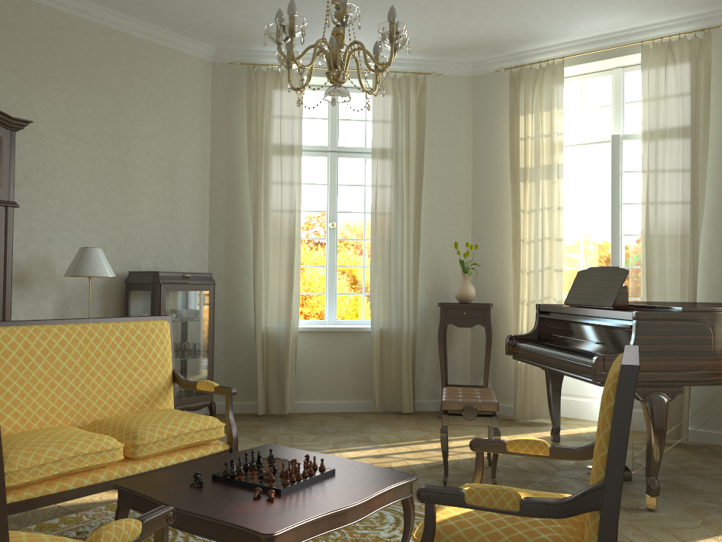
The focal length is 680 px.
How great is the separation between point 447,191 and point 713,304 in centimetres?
306

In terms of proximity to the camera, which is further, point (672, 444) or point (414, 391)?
point (414, 391)

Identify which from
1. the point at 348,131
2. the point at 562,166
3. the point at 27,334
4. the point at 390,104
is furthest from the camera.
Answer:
the point at 348,131

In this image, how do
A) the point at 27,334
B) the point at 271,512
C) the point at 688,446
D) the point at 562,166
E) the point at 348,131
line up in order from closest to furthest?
the point at 271,512, the point at 27,334, the point at 688,446, the point at 562,166, the point at 348,131

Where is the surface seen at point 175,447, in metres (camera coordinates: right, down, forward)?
(-0.94, 0.89, 3.43)

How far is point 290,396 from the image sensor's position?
6587mm

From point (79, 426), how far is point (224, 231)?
11.2 feet

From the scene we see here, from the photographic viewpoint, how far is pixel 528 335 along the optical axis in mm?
5301

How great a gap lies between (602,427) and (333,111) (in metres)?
5.81

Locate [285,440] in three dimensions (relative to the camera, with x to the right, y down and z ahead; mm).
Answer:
(-624, 1396, 5567)

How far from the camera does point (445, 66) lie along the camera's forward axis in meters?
7.00

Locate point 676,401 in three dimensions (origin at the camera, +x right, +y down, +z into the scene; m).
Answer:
(2.64, 1.10, 5.67)

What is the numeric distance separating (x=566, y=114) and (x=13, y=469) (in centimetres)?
583

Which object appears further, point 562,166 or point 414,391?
point 414,391

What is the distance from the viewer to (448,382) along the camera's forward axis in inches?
276

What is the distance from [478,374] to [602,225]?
6.32ft

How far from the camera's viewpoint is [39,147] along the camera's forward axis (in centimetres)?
537

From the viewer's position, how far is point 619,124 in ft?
21.2

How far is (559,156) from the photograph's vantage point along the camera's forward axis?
632 centimetres

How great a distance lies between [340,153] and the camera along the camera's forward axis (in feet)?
23.6

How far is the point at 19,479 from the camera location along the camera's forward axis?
110 inches

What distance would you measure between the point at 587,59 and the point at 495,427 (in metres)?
3.83

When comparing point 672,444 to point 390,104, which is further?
point 390,104
